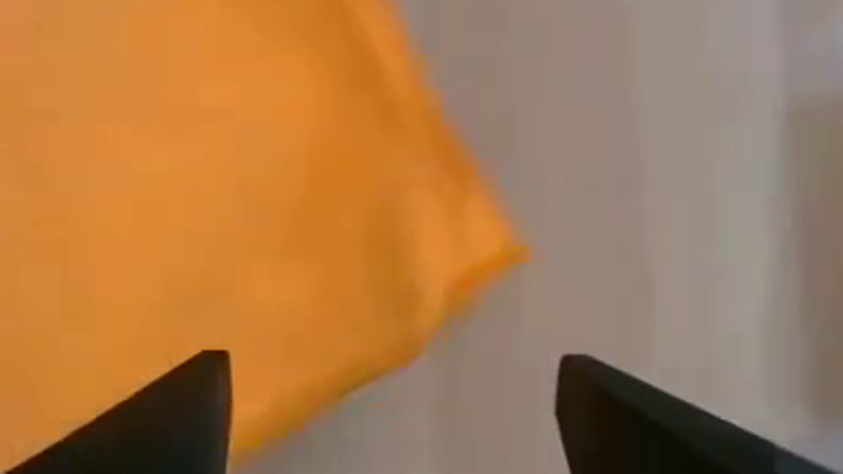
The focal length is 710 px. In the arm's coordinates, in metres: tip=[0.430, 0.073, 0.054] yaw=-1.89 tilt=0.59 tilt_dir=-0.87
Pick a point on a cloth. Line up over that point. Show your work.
Cloth: at (51, 151)
Going straight down, the gripper lands at: (298, 386)
Error right in the picture: about -0.056 m
Error up in the picture: about 0.050 m
Picture right, in the arm's axes = (cos(yaw), sin(yaw)) = (cos(-1.89), sin(-1.89)) = (-0.314, -0.949)
Picture up, in the arm's axes = (-sin(yaw), cos(yaw)) = (0.949, -0.314)
Move = error right * picture right + error up * picture up = -0.056 * (-0.314, -0.949) + 0.050 * (0.949, -0.314) = (0.065, 0.037) m
Target = tip + move = (0.430, 0.073) + (0.065, 0.037) = (0.495, 0.110) m
Length of the move = sqrt(0.065^2 + 0.037^2) = 0.075 m
Lined up already (within 0.02 m)? 0.075 >= 0.02, so no
